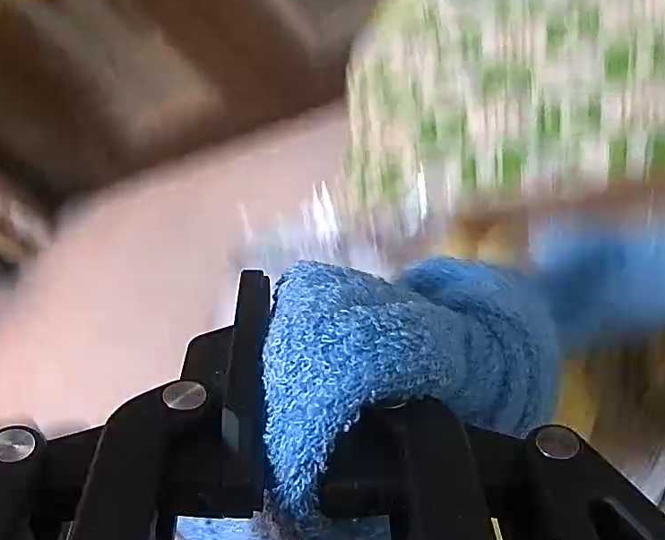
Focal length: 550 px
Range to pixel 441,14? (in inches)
16.7
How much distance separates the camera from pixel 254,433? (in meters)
0.083
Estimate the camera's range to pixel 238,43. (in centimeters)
123.2
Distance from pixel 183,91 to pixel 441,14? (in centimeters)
118.1
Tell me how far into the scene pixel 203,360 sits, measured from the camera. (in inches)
3.9
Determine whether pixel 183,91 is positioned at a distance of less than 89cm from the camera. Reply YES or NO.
NO.
